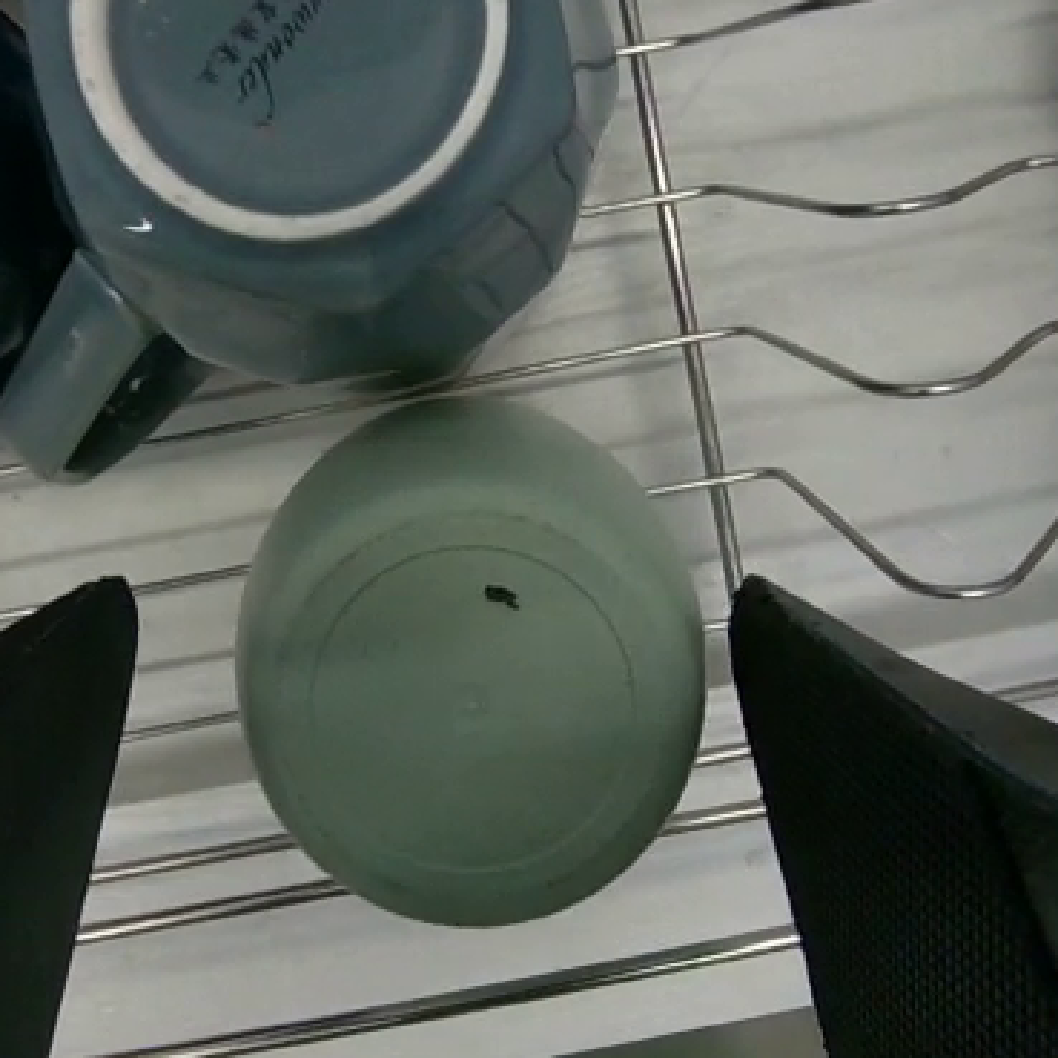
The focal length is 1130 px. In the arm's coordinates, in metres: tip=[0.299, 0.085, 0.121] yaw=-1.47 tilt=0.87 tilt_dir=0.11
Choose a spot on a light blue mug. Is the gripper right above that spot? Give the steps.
Light blue mug: pixel (313, 7)
Spot straight below the gripper: (425, 589)
Offset right in the picture ≈ -0.010 m
Offset up in the picture ≈ 0.066 m
Picture right, in the arm's axes = (cos(yaw), sin(yaw)) = (cos(-1.47), sin(-1.47)) = (0.101, -0.995)
Picture up, in the arm's axes = (-sin(yaw), cos(yaw)) = (0.995, 0.101)
Move = offset right · picture right + offset up · picture up = -0.010 · (0.101, -0.995) + 0.066 · (0.995, 0.101) = (0.065, 0.017) m
Goal = tip + move = (0.299, 0.085) + (0.065, 0.017) = (0.364, 0.102) m
Distance to move = √(0.065² + 0.017²) = 0.067 m
Lined up (within 0.02 m)? 0.067 ≥ 0.02, so no
